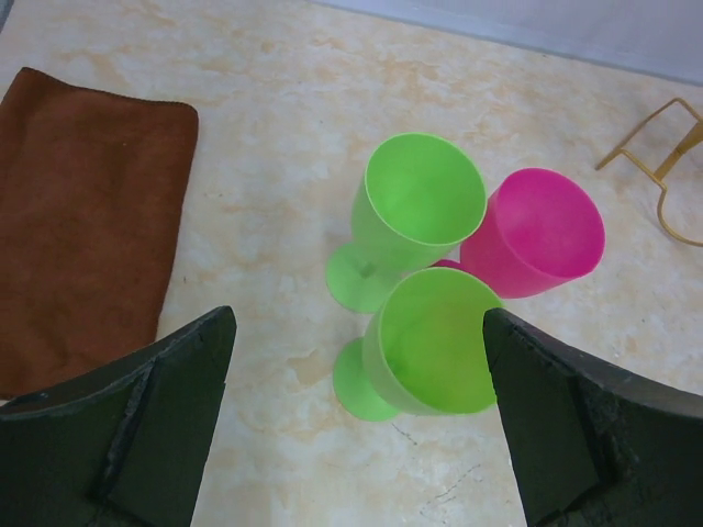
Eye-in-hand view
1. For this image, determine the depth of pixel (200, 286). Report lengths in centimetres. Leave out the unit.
37.9
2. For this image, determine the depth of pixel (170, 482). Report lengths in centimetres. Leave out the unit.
10.0
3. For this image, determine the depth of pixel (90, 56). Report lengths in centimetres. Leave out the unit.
44.1
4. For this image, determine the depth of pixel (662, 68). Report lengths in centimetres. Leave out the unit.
67.4
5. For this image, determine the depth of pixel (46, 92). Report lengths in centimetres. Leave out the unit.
39.6
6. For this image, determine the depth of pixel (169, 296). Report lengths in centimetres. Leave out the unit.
36.9
